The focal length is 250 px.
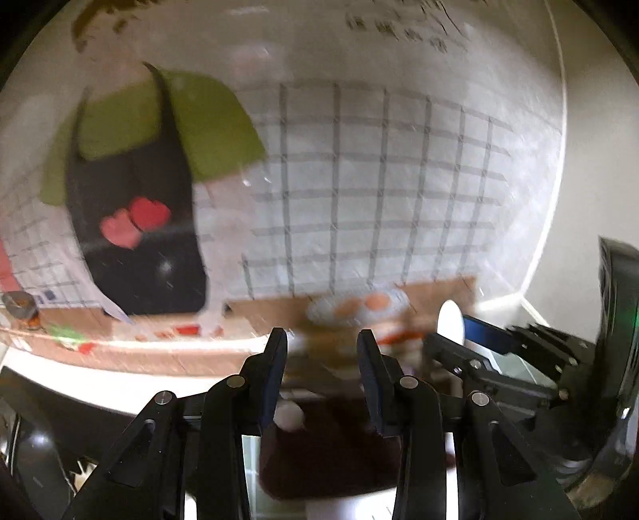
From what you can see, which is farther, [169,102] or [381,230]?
[381,230]

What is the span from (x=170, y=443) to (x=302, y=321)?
0.716ft

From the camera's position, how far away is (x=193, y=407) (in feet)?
0.222

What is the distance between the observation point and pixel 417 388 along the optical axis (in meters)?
0.072

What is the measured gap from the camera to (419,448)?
0.048 m

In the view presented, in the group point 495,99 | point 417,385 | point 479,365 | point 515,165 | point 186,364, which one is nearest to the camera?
point 417,385

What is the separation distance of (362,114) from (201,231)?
6.51 inches

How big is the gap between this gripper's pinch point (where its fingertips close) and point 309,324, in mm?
142

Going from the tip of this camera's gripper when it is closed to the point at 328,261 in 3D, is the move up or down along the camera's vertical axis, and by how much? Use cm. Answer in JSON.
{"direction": "up", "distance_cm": 4.3}

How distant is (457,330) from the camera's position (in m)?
0.169

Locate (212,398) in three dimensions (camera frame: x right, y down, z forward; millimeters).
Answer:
(-35, 41, 66)

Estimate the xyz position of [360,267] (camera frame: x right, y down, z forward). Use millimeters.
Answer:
(40, -3, 241)

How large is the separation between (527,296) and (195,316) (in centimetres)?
50.3

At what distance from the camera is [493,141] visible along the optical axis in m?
0.183

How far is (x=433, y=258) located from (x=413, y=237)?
41 millimetres

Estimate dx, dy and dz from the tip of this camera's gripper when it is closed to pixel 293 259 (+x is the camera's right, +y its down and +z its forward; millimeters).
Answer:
(-24, -45, 94)

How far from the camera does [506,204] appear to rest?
0.743 ft

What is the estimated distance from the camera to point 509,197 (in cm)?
22.2

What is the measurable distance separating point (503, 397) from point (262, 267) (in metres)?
0.212

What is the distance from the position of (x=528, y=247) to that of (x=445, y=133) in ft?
0.796

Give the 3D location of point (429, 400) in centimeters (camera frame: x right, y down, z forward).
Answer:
(3.5, 4.1, 6.5)

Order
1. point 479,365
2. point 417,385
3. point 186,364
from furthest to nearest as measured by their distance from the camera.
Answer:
point 186,364
point 479,365
point 417,385

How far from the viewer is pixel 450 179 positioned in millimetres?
202

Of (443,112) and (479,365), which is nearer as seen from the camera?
(479,365)

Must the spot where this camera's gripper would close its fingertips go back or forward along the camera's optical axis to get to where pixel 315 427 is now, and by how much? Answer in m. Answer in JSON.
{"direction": "forward", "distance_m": 0.023}

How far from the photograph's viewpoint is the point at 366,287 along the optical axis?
0.256 m

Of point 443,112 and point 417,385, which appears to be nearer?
point 417,385
